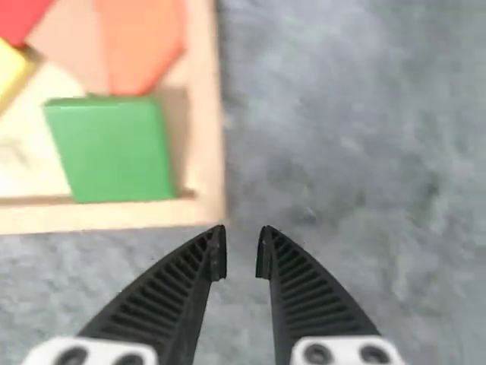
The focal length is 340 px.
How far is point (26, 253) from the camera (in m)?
0.14
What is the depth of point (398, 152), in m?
0.14
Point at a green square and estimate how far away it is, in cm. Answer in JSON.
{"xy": [110, 148], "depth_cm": 11.9}
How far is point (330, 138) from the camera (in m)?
0.14
